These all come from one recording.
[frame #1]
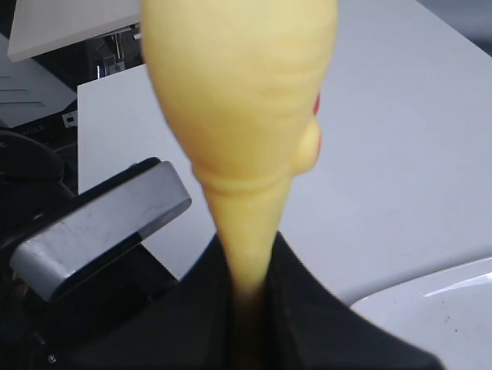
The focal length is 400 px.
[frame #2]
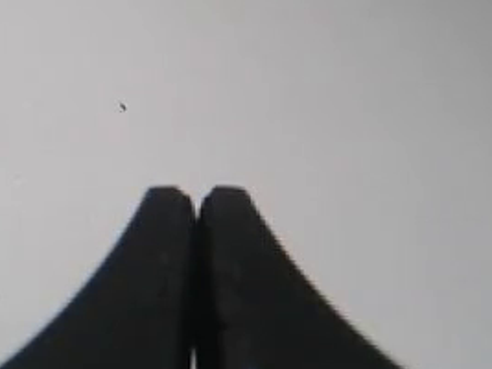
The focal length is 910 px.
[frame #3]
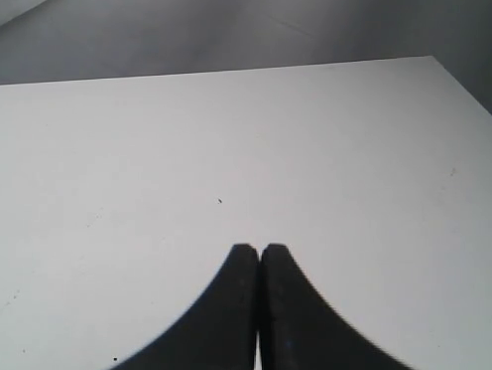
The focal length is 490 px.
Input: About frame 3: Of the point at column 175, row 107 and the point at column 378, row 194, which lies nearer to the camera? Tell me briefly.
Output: The point at column 378, row 194.
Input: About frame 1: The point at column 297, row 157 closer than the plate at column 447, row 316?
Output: Yes
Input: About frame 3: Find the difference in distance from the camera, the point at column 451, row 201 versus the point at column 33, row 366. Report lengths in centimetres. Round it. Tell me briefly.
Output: 11 centimeters behind.
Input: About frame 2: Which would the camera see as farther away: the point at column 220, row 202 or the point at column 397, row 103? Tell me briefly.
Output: That would be the point at column 397, row 103.
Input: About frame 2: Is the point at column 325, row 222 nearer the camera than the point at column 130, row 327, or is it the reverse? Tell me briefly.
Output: That's the point at column 130, row 327.
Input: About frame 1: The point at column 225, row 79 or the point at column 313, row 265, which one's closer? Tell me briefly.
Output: I'd say the point at column 225, row 79.
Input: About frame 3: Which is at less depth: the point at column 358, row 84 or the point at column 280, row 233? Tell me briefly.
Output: Going with the point at column 280, row 233.
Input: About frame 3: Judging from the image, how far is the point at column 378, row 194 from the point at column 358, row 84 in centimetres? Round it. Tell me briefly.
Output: It comes to 23 centimeters.
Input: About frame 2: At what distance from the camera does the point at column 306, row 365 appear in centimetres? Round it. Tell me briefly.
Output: Close to 8 centimeters.
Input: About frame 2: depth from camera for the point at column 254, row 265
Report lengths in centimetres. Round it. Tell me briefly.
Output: Somewhere near 10 centimeters.
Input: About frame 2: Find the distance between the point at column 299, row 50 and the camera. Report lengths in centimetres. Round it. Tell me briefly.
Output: Estimated at 47 centimeters.
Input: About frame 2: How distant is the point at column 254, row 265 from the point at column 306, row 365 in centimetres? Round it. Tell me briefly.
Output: 2 centimeters
